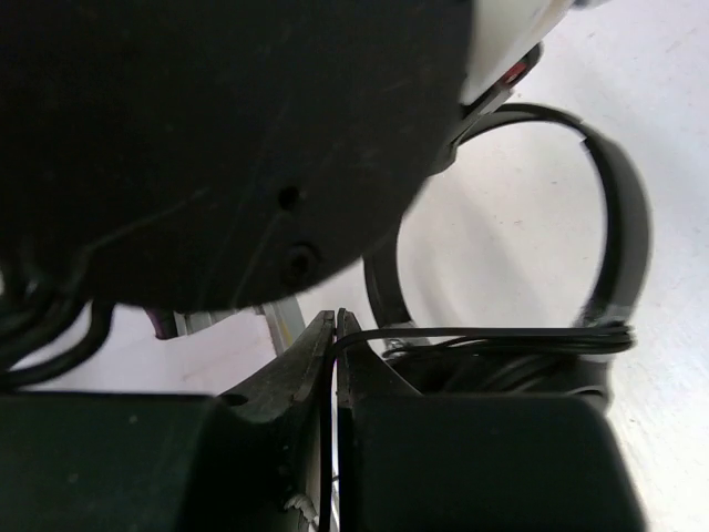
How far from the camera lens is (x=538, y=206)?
35.4 cm

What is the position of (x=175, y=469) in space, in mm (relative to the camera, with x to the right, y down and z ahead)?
(-13, 14, 30)

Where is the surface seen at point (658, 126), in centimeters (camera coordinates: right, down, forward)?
(24.1, -11.6, 34.0)

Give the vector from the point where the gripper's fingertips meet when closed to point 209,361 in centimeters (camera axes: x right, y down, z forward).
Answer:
(-13.3, 6.9, 26.8)

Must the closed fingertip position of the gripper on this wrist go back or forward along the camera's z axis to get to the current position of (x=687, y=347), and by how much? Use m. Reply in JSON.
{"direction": "forward", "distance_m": 0.139}

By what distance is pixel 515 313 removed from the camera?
334 mm

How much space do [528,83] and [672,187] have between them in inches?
5.97

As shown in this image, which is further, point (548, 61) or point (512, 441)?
point (548, 61)

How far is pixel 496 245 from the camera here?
1.168 ft

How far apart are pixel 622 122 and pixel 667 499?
0.278m

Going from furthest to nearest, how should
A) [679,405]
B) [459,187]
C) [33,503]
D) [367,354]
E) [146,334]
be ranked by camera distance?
[146,334] → [459,187] → [679,405] → [367,354] → [33,503]

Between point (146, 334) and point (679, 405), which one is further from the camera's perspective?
point (146, 334)

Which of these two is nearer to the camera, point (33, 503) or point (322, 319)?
point (33, 503)

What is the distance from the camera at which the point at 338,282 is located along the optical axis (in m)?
0.397

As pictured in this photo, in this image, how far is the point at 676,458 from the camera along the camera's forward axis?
0.893 feet

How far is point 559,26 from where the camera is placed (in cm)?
39.7

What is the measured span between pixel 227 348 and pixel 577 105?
0.383 metres

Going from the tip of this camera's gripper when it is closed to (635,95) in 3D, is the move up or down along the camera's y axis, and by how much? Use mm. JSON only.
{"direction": "up", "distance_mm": 163}

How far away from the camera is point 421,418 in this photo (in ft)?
0.108

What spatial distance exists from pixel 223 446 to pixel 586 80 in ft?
1.444

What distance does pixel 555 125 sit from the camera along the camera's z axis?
370mm

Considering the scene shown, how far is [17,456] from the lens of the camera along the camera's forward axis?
3.1 cm

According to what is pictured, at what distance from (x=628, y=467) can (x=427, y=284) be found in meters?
0.187

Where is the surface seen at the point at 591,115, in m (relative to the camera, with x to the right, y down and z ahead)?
(0.199, -0.132, 0.362)

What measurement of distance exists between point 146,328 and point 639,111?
504 millimetres

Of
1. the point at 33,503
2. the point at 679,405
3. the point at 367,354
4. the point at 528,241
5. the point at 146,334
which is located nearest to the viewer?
the point at 33,503

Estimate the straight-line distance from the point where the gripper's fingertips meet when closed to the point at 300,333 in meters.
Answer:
0.257
